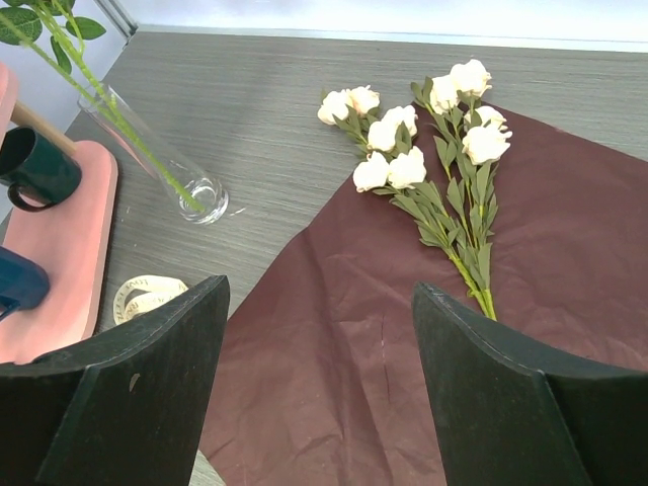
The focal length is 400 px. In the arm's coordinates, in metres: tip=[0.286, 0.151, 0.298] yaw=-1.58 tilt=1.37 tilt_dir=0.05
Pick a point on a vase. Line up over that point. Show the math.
Vase: pixel (198, 196)
Going straight down, the gripper lands at: (400, 389)
Error right in the picture ~ -0.235 m
Error up in the picture ~ 0.241 m
Picture right, in the arm's axes = (cos(yaw), sin(yaw)) = (cos(-1.58), sin(-1.58)) = (-0.009, -1.000)
Picture up, in the arm's axes = (-sin(yaw), cos(yaw)) = (1.000, -0.009)
Move = error right * picture right + error up * picture up = -0.235 * (-0.009, -1.000) + 0.241 * (1.000, -0.009) = (0.243, 0.233) m
Goal = tip + move = (0.286, 0.151) + (0.243, 0.233) = (0.529, 0.384) m
Length of the move = sqrt(0.243**2 + 0.233**2) = 0.337 m
Lined up before moving (within 0.02 m)? 0.337 >= 0.02, so no
